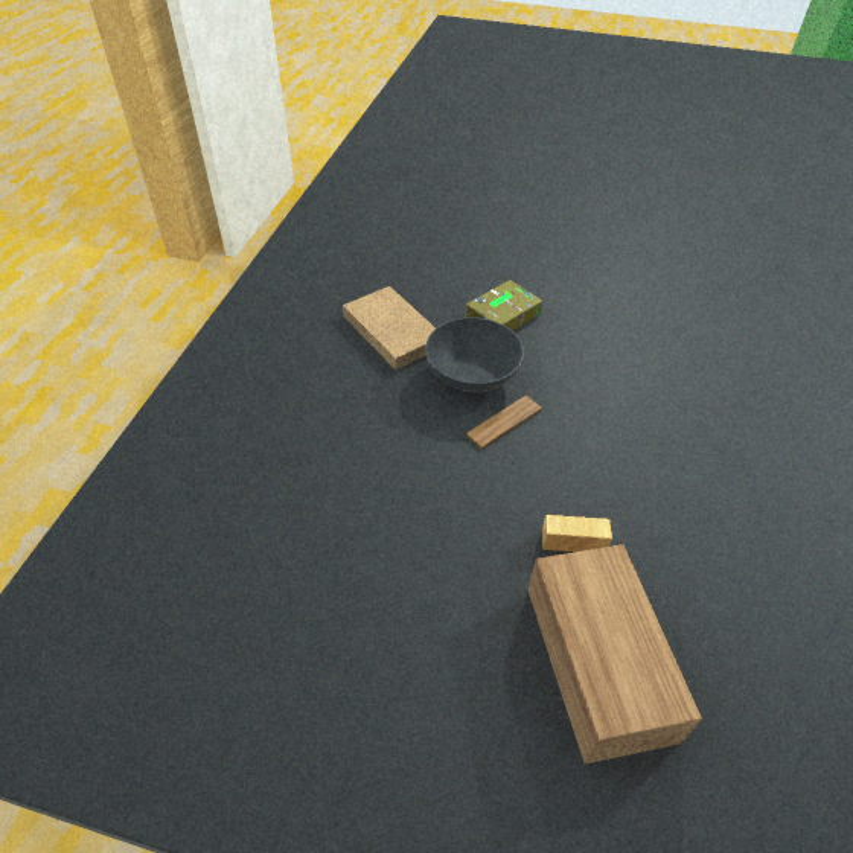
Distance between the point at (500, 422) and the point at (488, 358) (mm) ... 110
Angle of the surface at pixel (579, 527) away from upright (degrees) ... 89
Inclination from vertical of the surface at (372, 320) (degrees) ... 89
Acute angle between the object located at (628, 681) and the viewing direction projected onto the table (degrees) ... 12
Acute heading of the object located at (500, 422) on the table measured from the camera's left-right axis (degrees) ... 40
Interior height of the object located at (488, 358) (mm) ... 43
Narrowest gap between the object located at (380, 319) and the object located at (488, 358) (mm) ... 15
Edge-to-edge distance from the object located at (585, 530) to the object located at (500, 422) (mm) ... 127
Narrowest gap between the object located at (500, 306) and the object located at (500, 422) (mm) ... 113
